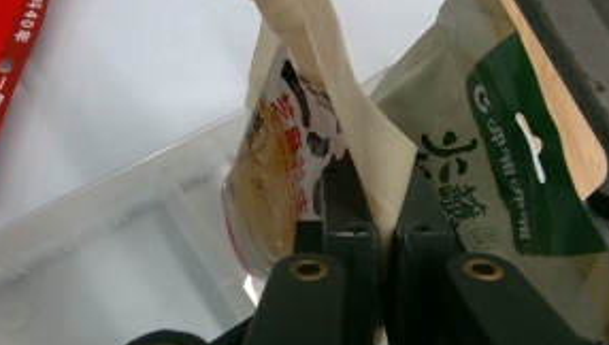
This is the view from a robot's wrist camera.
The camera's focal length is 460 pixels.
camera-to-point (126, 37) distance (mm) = 271
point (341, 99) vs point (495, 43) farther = point (495, 43)
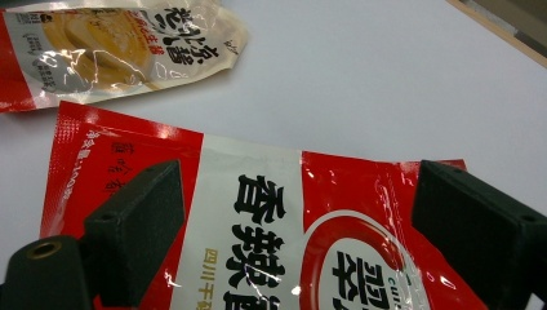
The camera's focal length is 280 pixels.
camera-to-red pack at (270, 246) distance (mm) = 132
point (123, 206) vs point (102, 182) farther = point (102, 182)
